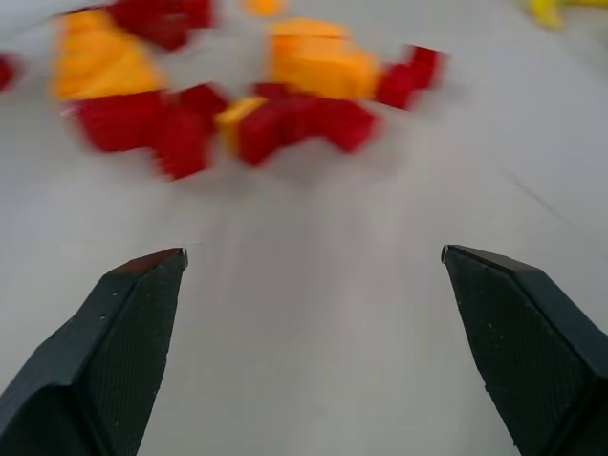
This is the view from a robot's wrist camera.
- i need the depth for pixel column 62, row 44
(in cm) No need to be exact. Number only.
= 25
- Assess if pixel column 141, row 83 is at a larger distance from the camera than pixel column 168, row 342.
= yes
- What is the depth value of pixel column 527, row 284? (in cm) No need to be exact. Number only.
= 7
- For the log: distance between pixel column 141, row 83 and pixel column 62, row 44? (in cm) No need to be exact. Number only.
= 6
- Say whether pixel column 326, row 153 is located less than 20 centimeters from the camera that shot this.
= no
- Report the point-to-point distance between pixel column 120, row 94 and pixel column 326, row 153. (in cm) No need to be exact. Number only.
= 14
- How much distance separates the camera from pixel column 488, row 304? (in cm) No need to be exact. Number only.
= 8
